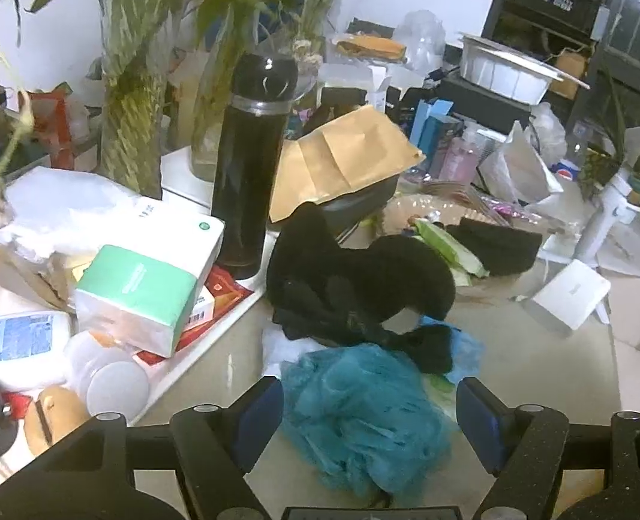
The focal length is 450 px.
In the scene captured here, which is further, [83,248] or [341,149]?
[341,149]

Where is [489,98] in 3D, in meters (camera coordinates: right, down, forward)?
(0.351, -0.348, 0.850)

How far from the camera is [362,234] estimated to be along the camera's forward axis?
0.624 meters

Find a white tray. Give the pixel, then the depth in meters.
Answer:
(231,316), 0.428 meters

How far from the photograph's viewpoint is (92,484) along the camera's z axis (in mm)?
63

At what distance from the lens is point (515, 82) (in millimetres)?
851

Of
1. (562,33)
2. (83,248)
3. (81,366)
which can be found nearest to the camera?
(81,366)

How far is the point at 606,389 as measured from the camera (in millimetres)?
460

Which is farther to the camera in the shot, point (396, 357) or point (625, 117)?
point (625, 117)

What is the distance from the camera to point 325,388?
28.1 cm

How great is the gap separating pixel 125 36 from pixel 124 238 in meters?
0.204

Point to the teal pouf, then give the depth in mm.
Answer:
[369,418], 274 mm

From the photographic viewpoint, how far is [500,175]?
0.803m

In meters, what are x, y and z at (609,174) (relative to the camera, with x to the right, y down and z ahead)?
(1.154, -0.364, 1.498)

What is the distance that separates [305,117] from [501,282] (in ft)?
1.421

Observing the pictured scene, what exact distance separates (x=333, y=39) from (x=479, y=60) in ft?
1.093

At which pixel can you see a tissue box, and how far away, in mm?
(147,280), 337 mm

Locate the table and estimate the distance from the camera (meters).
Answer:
[531, 364], 0.476 meters

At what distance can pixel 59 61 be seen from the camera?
781mm

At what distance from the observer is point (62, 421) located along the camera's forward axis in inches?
9.90

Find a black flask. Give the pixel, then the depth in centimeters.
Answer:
[252,161], 42.9 centimeters

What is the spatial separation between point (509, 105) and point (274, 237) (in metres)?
0.616
